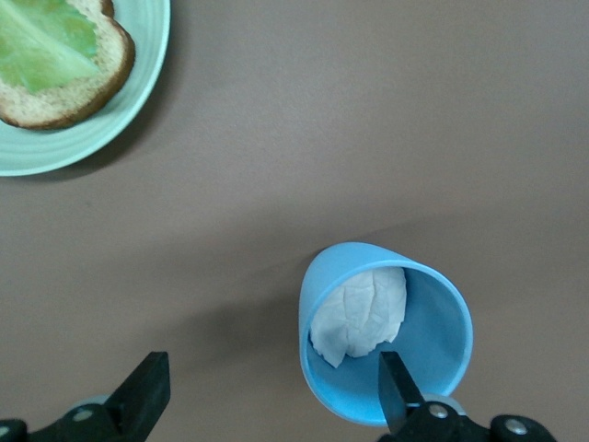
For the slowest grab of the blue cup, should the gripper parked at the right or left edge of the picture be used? left
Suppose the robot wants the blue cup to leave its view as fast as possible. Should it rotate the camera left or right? left
